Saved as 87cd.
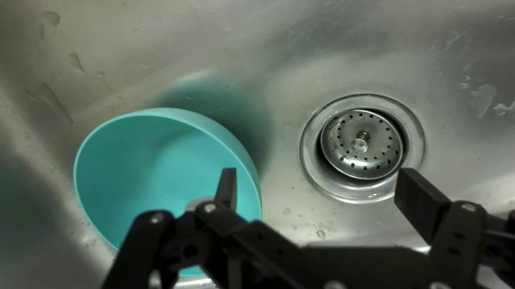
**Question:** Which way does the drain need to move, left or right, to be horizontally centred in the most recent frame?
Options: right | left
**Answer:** left

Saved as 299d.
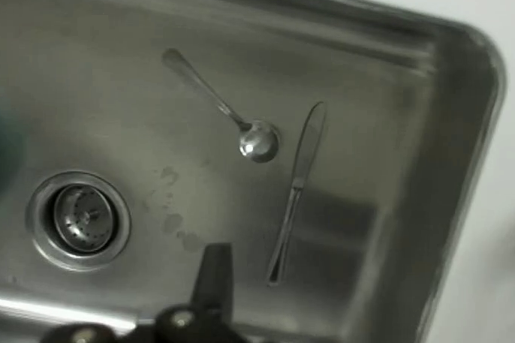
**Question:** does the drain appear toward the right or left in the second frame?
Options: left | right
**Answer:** left

